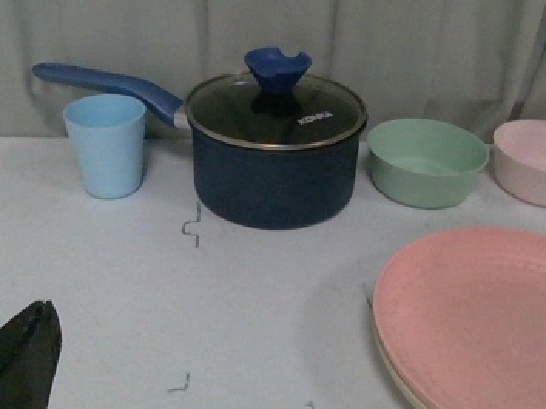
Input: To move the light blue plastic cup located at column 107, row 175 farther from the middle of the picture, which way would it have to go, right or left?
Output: left
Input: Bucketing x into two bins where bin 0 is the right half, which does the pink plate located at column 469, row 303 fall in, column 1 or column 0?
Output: column 0
